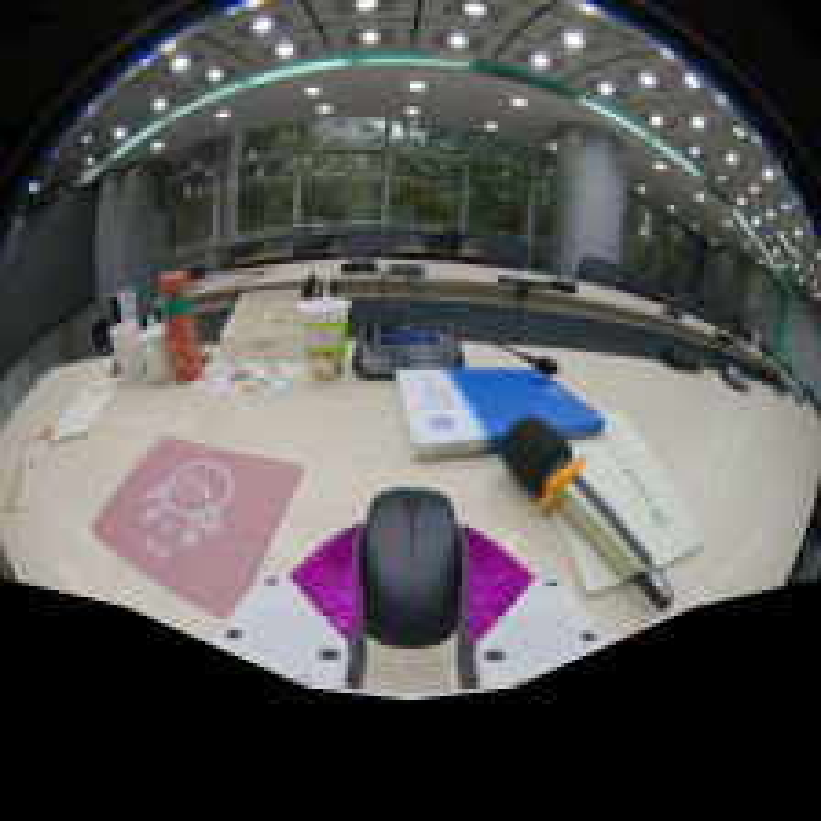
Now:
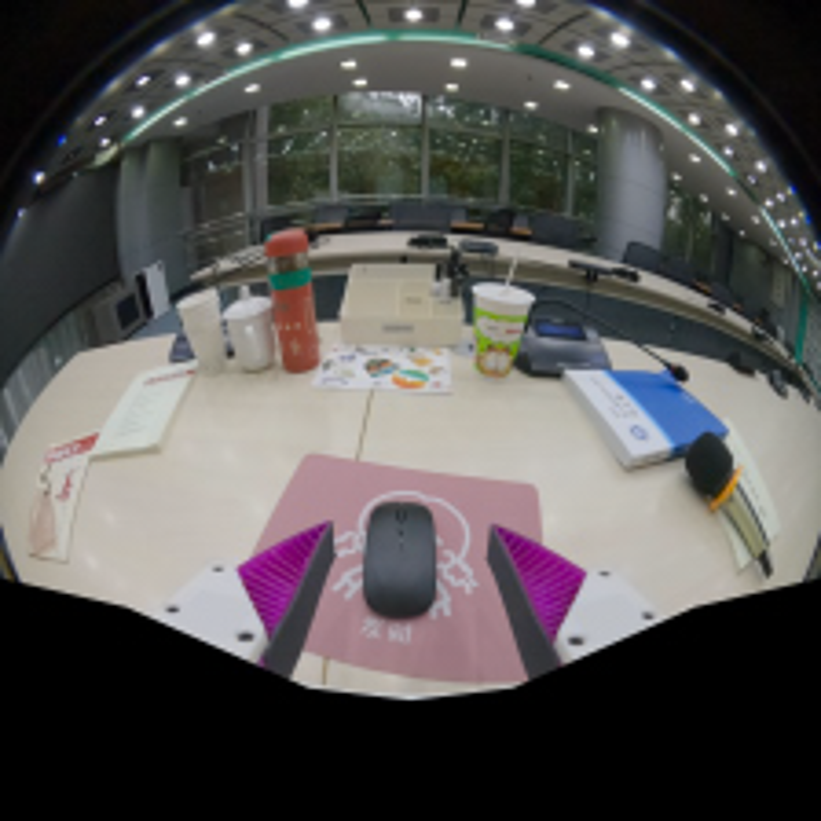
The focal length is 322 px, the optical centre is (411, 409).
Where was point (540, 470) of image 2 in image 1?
[316, 454]
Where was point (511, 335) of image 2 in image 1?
[326, 341]
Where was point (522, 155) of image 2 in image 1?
[487, 179]
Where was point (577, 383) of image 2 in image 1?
[400, 381]
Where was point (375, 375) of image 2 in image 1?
[233, 383]
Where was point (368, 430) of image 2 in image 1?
[205, 422]
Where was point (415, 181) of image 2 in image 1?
[376, 208]
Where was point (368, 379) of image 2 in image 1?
[225, 386]
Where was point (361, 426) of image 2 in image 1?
[202, 419]
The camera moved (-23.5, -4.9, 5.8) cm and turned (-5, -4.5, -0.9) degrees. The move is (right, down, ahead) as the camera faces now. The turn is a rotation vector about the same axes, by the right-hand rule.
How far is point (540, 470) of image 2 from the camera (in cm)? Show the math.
Match in image 1: (316, 454)
Lens distortion: too large to triangulate
Depth by eye ~ 34.0 cm
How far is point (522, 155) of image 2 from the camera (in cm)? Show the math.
Match in image 1: (487, 179)
Lens distortion: too large to triangulate
Depth by eye ~ 371.6 cm
